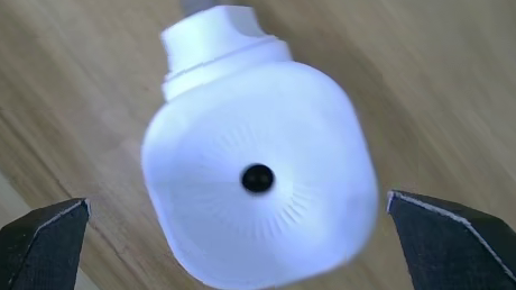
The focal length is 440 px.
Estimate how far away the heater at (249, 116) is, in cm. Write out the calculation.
True size ~ 4.8 cm
Edge pixels: (143, 151), (339, 87)
Size in the image = sqrt((339 - 143)**2 + (151 - 87)**2) = 206 px
Depth = focal length * true size / size in the image = 440 * 4.8 / 206 = 10.3 cm
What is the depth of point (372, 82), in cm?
14.4
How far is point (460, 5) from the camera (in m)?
0.14
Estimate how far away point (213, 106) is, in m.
0.10
